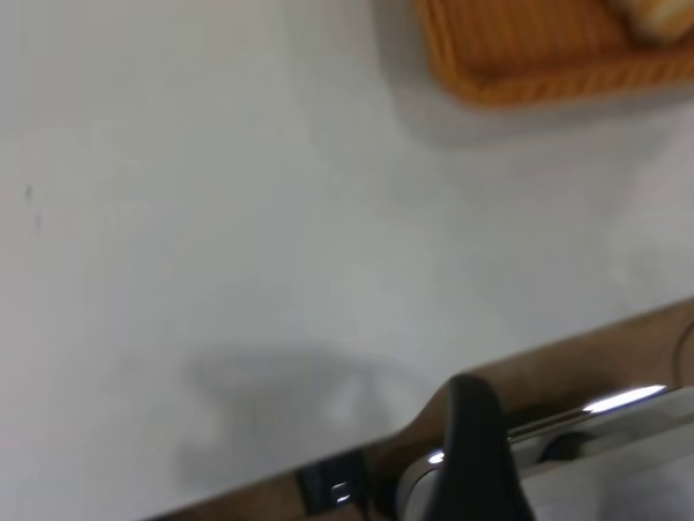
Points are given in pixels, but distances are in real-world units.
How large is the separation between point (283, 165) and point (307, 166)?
1.6 cm

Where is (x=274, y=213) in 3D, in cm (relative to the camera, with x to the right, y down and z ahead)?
(-4.9, -3.2, 47.7)

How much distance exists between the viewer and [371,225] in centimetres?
48.1

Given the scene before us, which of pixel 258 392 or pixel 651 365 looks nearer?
pixel 258 392

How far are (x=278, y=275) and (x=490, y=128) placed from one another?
0.179m

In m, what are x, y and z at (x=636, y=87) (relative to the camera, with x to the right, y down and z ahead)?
(0.174, -0.104, 0.426)

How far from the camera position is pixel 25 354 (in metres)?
0.454

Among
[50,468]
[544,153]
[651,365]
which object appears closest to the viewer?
[50,468]

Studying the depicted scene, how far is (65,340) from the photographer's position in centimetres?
45.6

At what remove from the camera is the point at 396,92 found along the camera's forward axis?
493 mm

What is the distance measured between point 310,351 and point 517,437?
64.5 cm

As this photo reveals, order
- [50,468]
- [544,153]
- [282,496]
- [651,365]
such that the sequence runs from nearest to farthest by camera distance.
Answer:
[50,468] → [544,153] → [282,496] → [651,365]

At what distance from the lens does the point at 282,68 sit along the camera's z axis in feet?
1.602

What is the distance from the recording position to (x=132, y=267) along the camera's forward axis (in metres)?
0.465

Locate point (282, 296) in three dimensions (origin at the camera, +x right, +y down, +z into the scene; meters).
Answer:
(-0.043, 0.024, 0.471)

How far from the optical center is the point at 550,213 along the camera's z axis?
493mm

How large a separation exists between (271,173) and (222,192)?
0.116 feet

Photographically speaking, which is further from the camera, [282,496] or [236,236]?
[282,496]

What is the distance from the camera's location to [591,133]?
501mm

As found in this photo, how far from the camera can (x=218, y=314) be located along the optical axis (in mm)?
466

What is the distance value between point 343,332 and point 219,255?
0.096 meters

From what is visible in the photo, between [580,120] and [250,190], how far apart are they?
237 mm
